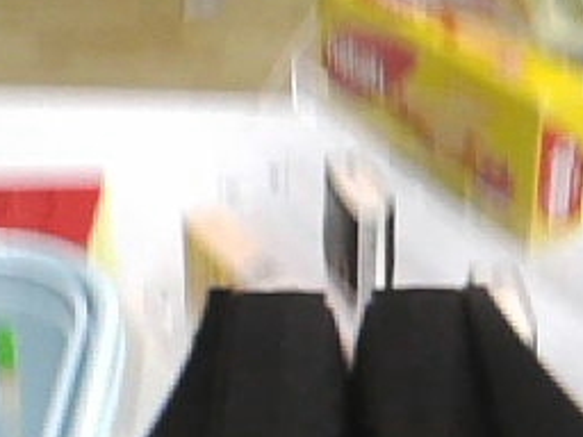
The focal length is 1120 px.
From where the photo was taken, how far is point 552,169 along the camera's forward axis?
0.53 metres

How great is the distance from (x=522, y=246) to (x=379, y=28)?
5.54 inches

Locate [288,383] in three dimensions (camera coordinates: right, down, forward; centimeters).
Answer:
(0.0, 1.4, 9.9)

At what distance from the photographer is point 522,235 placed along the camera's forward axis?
556mm

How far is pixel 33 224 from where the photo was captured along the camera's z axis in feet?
2.20

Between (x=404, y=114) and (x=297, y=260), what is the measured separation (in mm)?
109

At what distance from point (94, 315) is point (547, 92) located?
0.23 metres

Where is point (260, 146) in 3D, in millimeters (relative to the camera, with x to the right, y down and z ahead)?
(-25, -59, 920)

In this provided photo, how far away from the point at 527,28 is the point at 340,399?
48.9cm

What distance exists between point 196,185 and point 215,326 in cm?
76.8

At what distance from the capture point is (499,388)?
0.315ft

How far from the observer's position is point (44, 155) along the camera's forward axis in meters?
0.90

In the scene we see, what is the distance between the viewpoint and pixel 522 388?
95 millimetres

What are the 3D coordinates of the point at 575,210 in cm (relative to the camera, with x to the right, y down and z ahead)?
(14.0, -0.4, 55.4)

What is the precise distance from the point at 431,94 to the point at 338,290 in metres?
0.12

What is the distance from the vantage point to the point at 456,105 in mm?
562

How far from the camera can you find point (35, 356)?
492mm

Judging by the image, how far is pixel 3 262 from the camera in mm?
481
